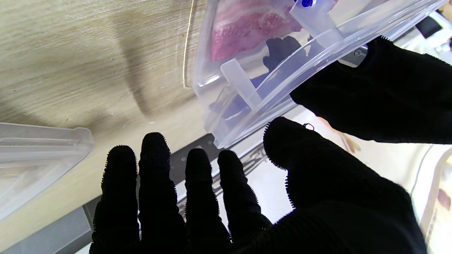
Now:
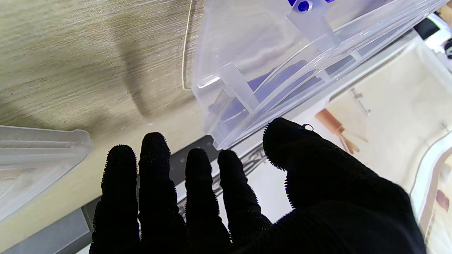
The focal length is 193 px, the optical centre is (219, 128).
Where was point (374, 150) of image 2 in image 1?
[375, 149]
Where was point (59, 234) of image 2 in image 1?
[61, 232]
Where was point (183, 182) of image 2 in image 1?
[183, 181]
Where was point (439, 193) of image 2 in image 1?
[440, 192]
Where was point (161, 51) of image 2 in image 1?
[163, 49]
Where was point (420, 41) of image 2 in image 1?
[421, 39]
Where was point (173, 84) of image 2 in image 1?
[175, 82]
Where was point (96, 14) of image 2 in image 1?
[98, 11]
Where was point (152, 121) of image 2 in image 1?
[153, 119]
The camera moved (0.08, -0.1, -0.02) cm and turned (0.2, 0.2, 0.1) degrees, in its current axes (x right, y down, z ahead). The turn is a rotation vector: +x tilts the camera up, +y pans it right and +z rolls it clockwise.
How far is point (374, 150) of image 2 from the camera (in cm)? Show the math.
Match in image 1: (375, 149)
Lens distortion: small
Corrected for the turn = (375, 149) rotated by (-0.2, -0.2, -0.1) degrees = (374, 149)
Disparity in y = 149 - 150 = -1 px, too small to triangulate
Depth: about 59.4 cm
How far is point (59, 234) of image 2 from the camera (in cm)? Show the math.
Match in image 1: (61, 232)
Lens distortion: small
Corrected for the turn = (61, 232) rotated by (-0.2, -0.2, -0.1) degrees = (60, 233)
Disparity in x = 60 - 59 = 1 px, too small to triangulate
Depth: about 36.4 cm
